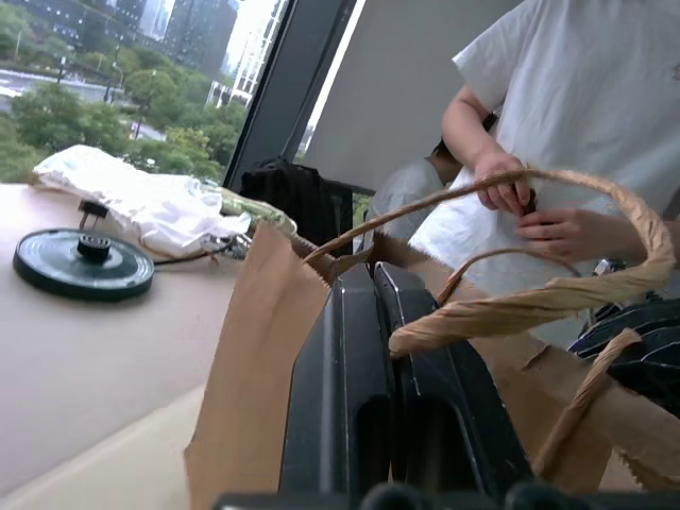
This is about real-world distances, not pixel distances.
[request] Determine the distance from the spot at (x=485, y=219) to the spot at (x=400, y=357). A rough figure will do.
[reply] The distance from the spot at (x=485, y=219) to the spot at (x=400, y=357) is 71 centimeters.
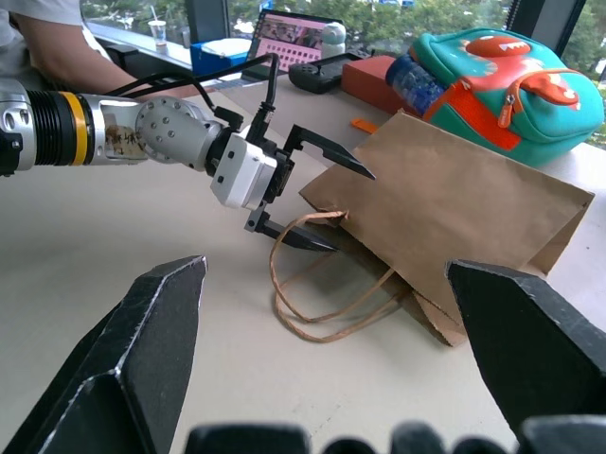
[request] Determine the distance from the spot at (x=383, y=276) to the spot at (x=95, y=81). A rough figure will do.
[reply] The distance from the spot at (x=383, y=276) to the spot at (x=95, y=81) is 63 centimeters.
